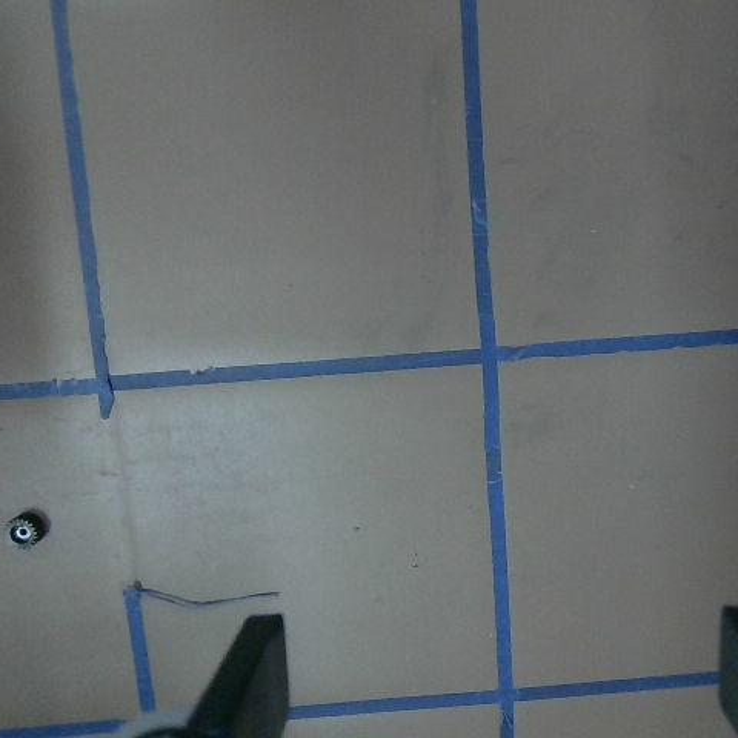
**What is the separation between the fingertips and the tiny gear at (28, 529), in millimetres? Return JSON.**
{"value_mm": 421}

